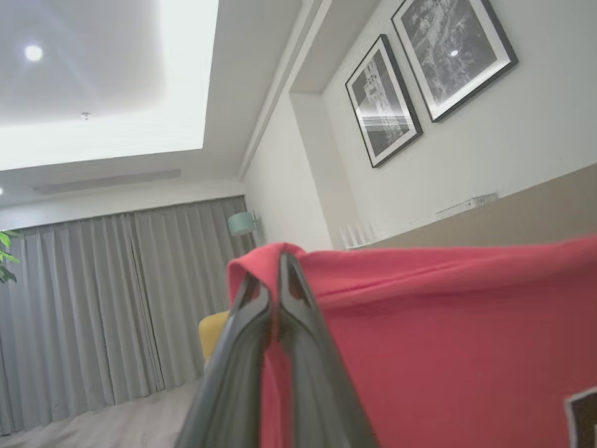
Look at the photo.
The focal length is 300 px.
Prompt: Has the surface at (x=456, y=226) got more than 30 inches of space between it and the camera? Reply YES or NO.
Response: YES.

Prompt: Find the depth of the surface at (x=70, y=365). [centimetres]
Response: Close to 278.2 centimetres.

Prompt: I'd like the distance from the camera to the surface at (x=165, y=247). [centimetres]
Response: Looks like 339.3 centimetres.

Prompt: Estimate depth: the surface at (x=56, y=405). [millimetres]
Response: Depth: 2645 millimetres.

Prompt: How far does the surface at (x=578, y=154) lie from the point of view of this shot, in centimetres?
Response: Close to 104.6 centimetres.

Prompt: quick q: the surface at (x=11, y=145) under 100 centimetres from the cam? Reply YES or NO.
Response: NO.

